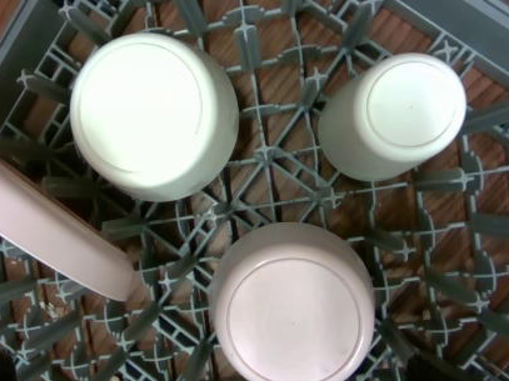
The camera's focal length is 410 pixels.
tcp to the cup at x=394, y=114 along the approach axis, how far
14.7cm.
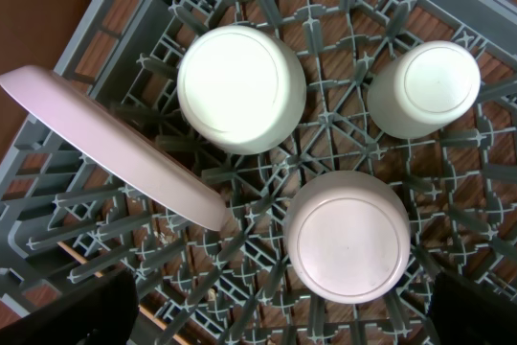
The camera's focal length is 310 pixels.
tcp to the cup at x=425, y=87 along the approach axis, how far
14.7cm.
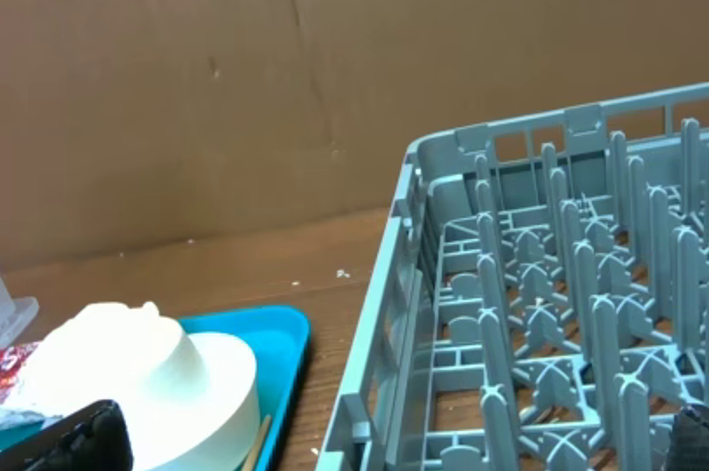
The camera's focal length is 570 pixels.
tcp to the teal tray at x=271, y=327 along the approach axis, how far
31.7cm.
